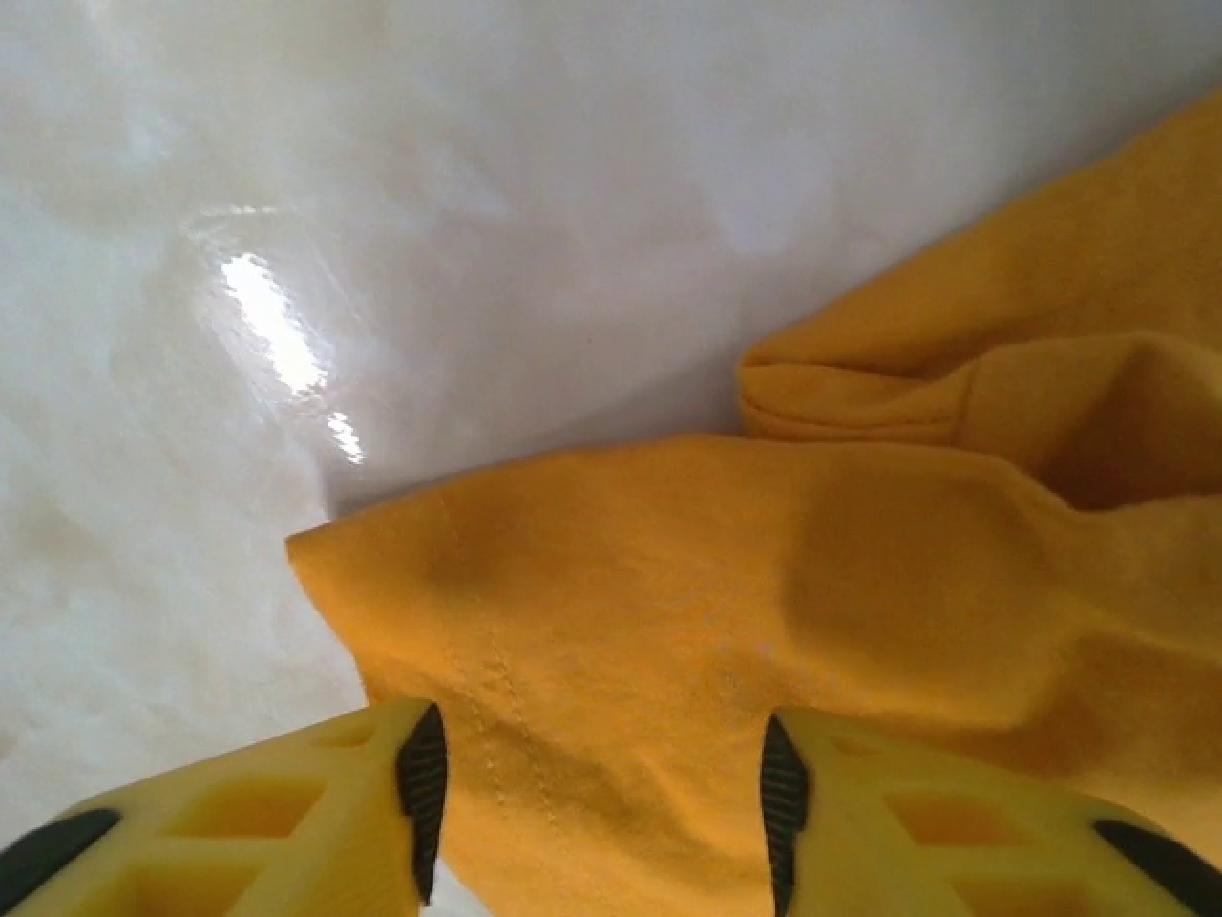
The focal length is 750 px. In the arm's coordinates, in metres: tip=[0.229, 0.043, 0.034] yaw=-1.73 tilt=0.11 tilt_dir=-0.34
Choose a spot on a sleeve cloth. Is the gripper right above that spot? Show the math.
Sleeve cloth: at (764, 575)
Going straight down, the gripper lands at: (602, 664)
Error right in the picture ≈ 0.022 m
Error up in the picture ≈ 0.016 m
Picture right, in the arm's axes = (cos(yaw), sin(yaw)) = (cos(-1.73), sin(-1.73)) = (-0.159, -0.987)
Picture up, in the arm's axes = (-sin(yaw), cos(yaw)) = (0.987, -0.159)
Move = error right × picture right + error up × picture up = 0.022 × (-0.159, -0.987) + 0.016 × (0.987, -0.159) = (0.012, -0.024) m
Goal = tip + move = (0.229, 0.043) + (0.012, -0.024) = (0.241, 0.019) m
Distance to move = √(0.012² + (-0.024)²) = 0.027 m
Lined up (within 0.02 m)? 0.027 ≥ 0.02, so no
